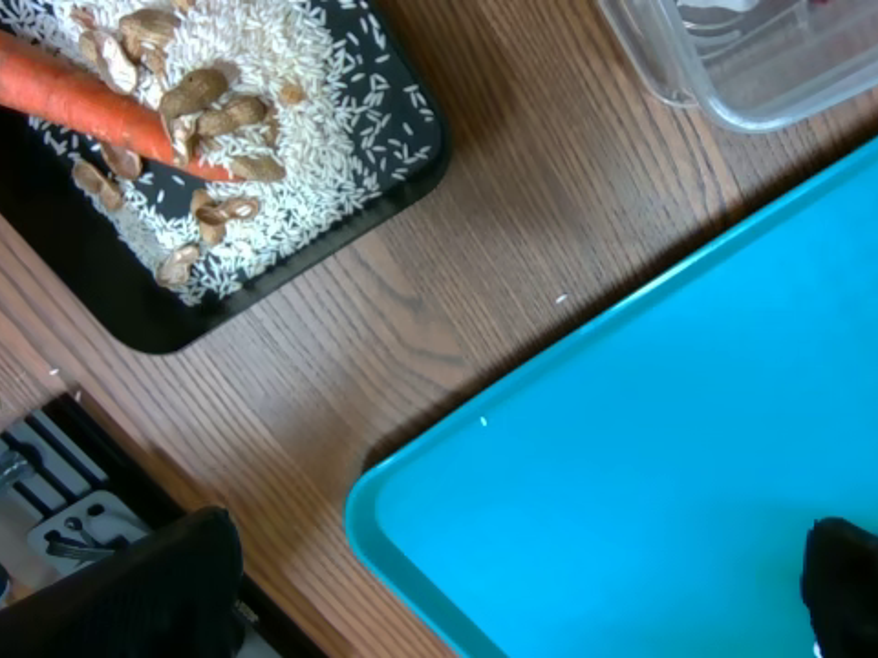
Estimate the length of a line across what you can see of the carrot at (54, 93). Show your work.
Physical size ≈ 2.6 cm
Edges: (45, 119), (67, 63)
Apparent size = √((67 - 45)² + (119 - 63)²) = 60 px
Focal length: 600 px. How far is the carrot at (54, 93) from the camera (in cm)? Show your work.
Distance from the camera = focal length · physical size / apparent size = 600 · 2.6 / 60 = 26.0 cm
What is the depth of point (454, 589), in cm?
37.4
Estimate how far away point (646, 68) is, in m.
0.265
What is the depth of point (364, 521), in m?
0.349
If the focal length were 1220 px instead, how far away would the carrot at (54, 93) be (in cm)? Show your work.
Distance from the camera = focal length · physical size / apparent size = 1220 · 2.6 / 60 = 52.9 cm
